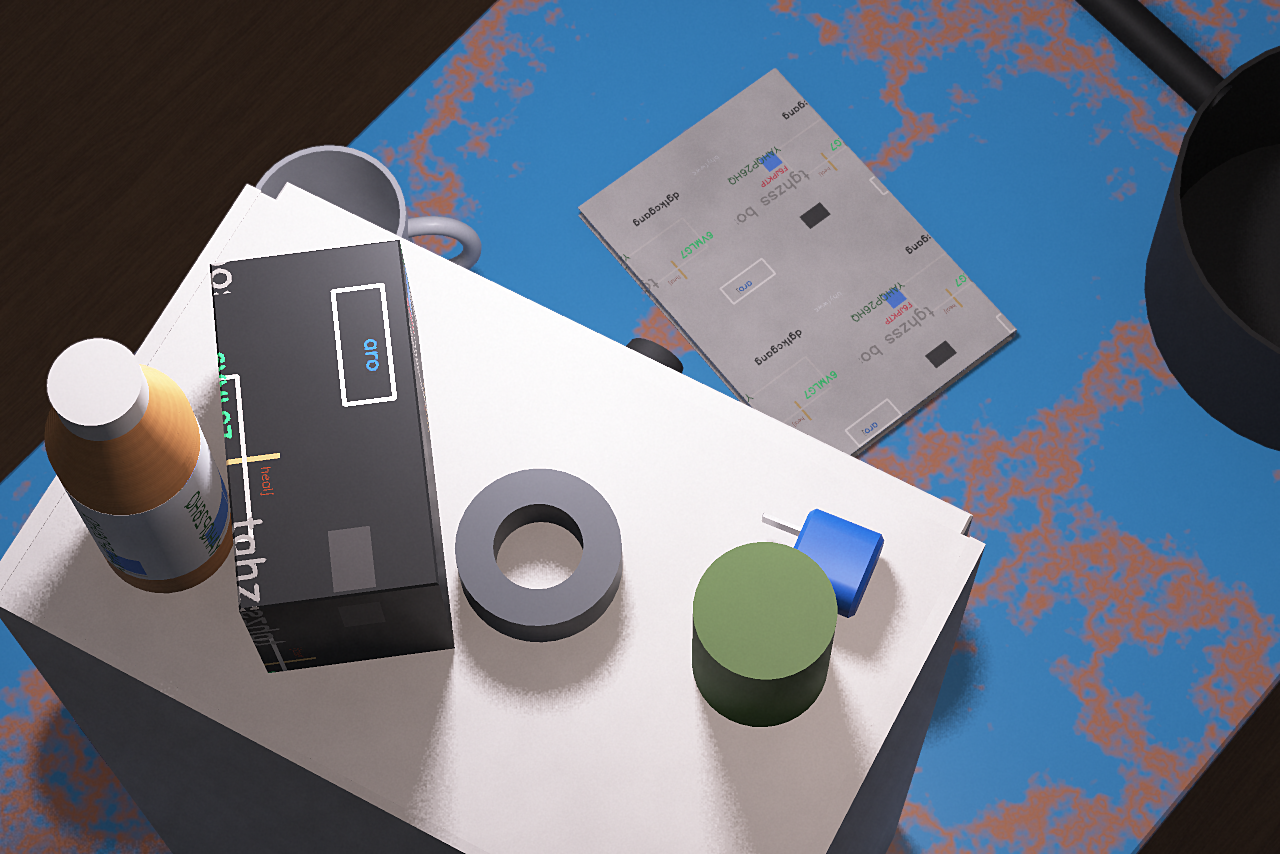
Prompt: distance the bottle at column 137, row 467 and the plug at column 837, row 553
Response: 0.25 meters

Prompt: For this image, is the point at column 741, row 208 less than 2 meters away from the camera?
Response: Yes

Prompt: Camera-to-point at column 882, row 199 range?
Response: 1.53 meters

Prompt: Which of the plug at column 837, row 553 and the point at column 1235, row 358 is at the front, depth-wise?
Response: The plug at column 837, row 553

